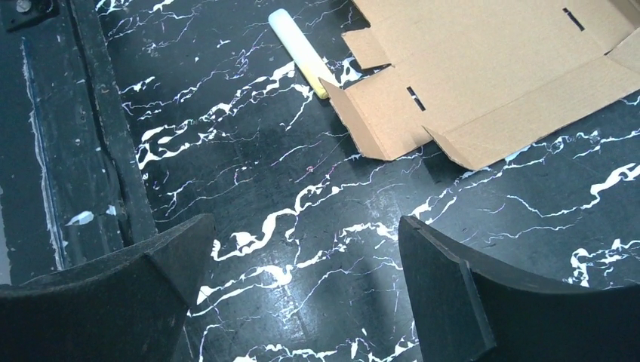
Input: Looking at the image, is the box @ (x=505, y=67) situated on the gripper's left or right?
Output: right
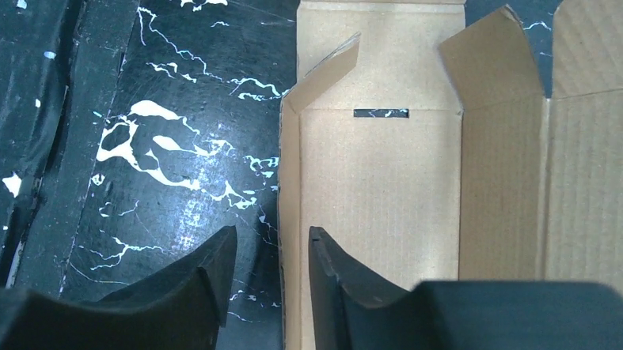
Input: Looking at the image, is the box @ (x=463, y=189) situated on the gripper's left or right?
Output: right
